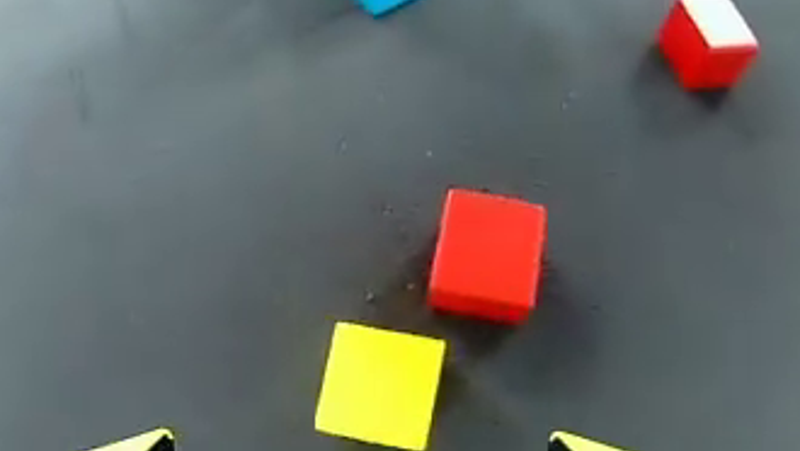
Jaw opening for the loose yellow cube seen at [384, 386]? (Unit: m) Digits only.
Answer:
0.031
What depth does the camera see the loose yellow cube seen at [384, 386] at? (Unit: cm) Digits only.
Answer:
13.3
